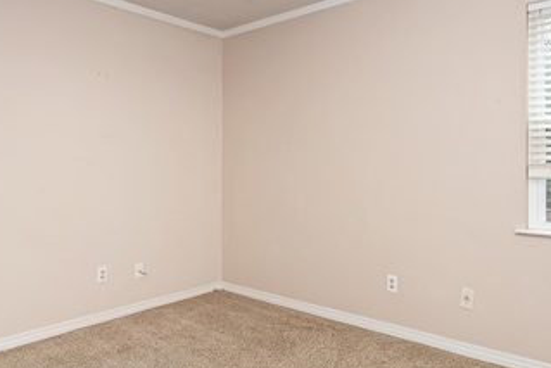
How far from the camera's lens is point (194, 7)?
3.70m

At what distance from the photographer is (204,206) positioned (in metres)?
4.24

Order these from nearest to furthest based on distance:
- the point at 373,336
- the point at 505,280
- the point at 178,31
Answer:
1. the point at 505,280
2. the point at 373,336
3. the point at 178,31

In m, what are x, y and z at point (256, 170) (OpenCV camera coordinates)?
(-0.17, -0.11, 4.08)

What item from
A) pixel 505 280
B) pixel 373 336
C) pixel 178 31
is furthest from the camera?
pixel 178 31

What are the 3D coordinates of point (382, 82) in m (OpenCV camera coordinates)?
(0.77, -0.72, 3.25)

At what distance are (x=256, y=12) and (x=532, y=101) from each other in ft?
7.37

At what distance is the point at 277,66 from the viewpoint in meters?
3.93

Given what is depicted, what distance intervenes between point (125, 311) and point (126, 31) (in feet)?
7.29

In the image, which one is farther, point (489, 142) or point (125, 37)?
point (125, 37)

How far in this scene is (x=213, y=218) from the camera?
4.31 m

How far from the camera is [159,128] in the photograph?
12.7ft

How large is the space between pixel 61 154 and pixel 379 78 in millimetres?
2337

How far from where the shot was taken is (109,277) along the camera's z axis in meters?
3.52

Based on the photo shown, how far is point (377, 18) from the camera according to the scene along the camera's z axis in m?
3.28

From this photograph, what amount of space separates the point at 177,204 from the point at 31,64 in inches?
60.9

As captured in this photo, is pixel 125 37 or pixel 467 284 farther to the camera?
pixel 125 37

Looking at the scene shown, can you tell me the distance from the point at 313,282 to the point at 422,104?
162 centimetres

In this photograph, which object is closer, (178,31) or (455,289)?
(455,289)

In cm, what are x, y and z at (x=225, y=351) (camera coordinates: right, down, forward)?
(-32, 109, 289)

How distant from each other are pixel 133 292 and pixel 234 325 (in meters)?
0.92

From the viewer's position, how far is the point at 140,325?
3.36m

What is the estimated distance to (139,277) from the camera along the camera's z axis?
3715 mm
